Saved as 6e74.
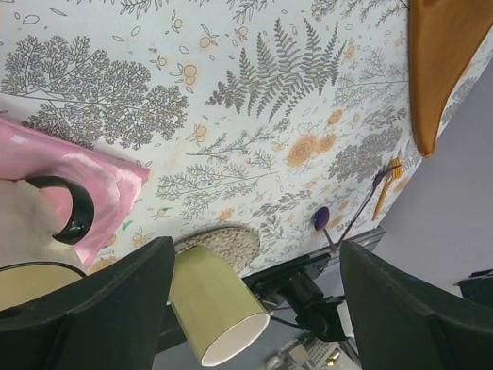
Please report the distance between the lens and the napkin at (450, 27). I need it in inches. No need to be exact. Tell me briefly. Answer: Looks like 18 inches.
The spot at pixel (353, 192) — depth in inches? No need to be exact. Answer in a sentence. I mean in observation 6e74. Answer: It's about 24 inches away.
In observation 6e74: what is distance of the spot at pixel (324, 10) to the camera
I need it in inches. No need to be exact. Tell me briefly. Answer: 13 inches.
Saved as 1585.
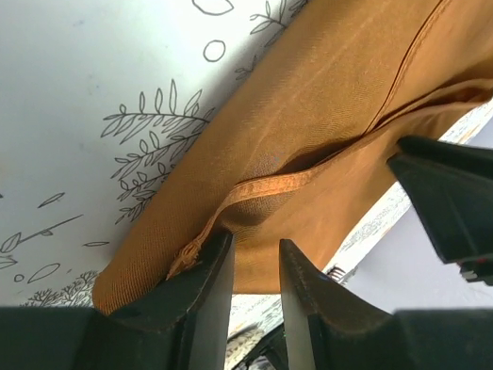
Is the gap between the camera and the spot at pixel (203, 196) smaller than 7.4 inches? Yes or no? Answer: Yes.
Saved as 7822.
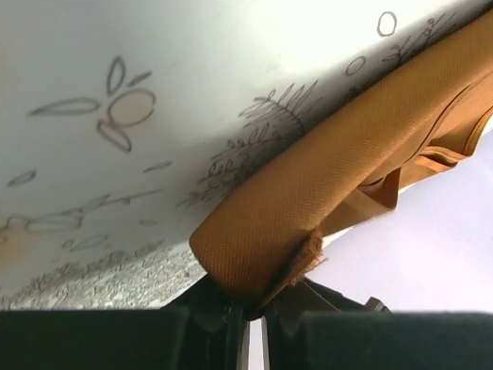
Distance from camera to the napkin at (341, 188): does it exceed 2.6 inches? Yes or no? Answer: Yes.
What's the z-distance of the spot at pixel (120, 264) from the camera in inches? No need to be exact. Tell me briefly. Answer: Looks like 4 inches.
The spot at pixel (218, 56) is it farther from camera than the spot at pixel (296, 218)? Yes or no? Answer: No.
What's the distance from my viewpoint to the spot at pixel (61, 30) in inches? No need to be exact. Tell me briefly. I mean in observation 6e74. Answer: 9 inches from the camera.
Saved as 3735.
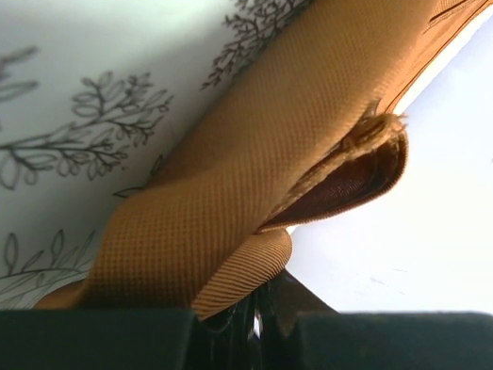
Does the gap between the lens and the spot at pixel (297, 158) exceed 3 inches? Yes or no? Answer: No.
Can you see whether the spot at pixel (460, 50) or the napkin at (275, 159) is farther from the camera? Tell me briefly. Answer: The spot at pixel (460, 50), I'd say.
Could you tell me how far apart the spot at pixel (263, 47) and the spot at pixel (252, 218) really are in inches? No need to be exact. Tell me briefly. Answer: About 1 inch apart.
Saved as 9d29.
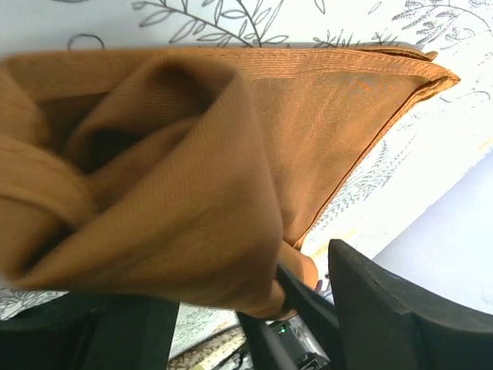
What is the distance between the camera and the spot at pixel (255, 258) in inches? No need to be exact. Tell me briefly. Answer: Estimated at 4 inches.
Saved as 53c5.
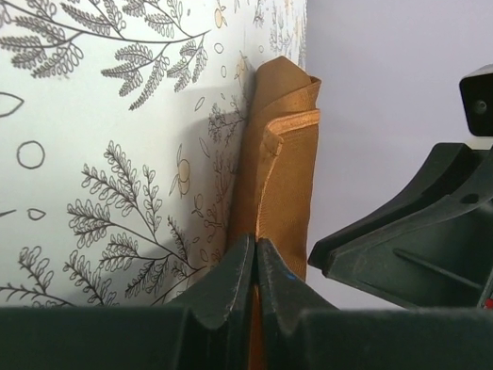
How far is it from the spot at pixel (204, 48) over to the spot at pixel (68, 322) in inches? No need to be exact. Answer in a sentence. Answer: My estimate is 5 inches.
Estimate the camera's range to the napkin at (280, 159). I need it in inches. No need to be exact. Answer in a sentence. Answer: I'd say 7 inches.
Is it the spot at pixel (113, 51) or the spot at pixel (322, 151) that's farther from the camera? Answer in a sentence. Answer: My answer is the spot at pixel (322, 151).
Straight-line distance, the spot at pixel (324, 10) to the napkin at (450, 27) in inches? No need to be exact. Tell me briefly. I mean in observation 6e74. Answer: Looks like 9 inches.
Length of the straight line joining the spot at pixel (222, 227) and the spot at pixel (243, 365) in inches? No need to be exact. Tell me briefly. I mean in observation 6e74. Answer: Roughly 24 inches.
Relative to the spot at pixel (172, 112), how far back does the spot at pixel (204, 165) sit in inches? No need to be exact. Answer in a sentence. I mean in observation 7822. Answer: It's 1 inch deeper.
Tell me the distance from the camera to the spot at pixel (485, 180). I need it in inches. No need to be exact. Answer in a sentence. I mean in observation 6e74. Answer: It's about 26 inches away.
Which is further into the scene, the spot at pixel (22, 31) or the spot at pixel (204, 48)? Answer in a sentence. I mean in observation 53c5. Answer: The spot at pixel (204, 48) is farther.
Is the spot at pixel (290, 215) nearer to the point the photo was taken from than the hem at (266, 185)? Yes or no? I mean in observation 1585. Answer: No.
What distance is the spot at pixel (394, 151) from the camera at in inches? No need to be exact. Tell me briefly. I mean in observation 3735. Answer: Estimated at 3 inches.
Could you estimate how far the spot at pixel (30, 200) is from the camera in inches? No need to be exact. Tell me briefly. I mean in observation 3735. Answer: Around 2 inches.
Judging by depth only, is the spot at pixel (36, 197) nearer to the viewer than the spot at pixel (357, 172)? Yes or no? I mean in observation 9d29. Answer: Yes.
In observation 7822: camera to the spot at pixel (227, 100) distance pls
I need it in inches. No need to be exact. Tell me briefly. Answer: 3 inches.
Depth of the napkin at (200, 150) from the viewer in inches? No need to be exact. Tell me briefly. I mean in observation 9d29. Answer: Somewhere near 3 inches.
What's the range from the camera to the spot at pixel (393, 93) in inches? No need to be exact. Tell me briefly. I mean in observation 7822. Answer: Around 4 inches.
